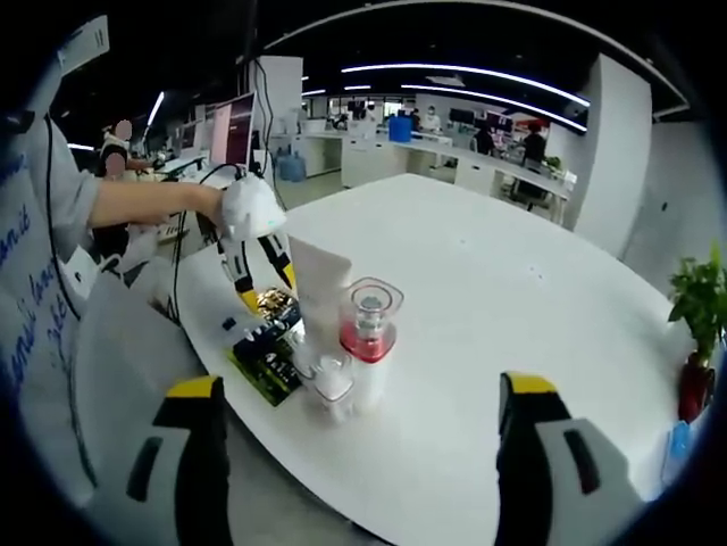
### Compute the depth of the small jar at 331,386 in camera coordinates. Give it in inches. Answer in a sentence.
The estimated depth of the small jar at 331,386 from the camera is 6.8 inches.

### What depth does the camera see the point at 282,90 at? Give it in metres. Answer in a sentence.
Along the camera's viewing axis, the point at 282,90 is 3.181 metres out.

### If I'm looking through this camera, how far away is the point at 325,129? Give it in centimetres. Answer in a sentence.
The point at 325,129 lies at roughly 330.9 centimetres from the camera.

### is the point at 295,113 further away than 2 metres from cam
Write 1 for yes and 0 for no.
1

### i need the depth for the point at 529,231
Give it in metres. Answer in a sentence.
Seen from the camera, the point at 529,231 lies at a depth of 0.675 metres.

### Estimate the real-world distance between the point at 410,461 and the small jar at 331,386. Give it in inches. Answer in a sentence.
The 3D distance between the point at 410,461 and the small jar at 331,386 comes to 5.2 inches.

